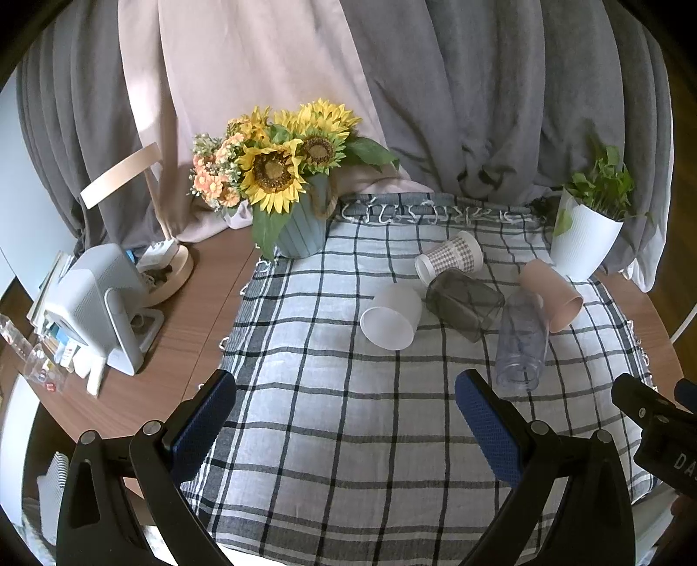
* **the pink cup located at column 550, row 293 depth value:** 30.4 cm
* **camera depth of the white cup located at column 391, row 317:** 31.0 cm
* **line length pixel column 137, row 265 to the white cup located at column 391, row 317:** 56.7 cm
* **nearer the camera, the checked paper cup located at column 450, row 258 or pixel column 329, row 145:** Pixel column 329, row 145
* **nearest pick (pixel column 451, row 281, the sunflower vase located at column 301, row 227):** Pixel column 451, row 281
